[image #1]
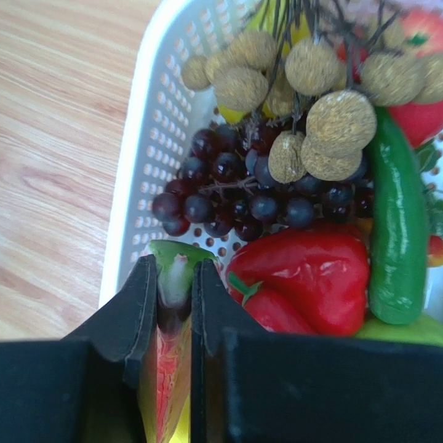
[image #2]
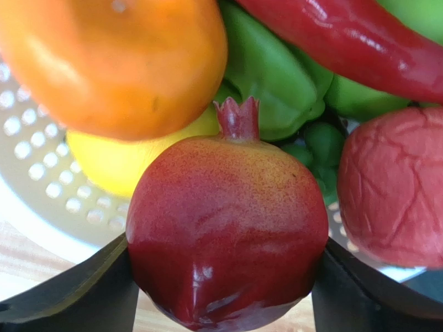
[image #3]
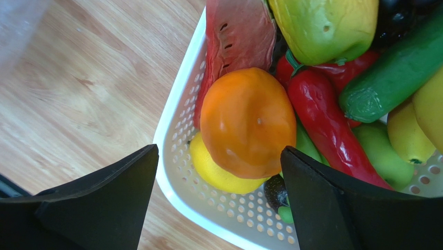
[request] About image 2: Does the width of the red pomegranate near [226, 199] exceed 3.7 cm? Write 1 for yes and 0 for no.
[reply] 1
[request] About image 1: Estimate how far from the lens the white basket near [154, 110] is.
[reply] Relative to the camera, the white basket near [154, 110] sits at a depth of 24.4 cm.
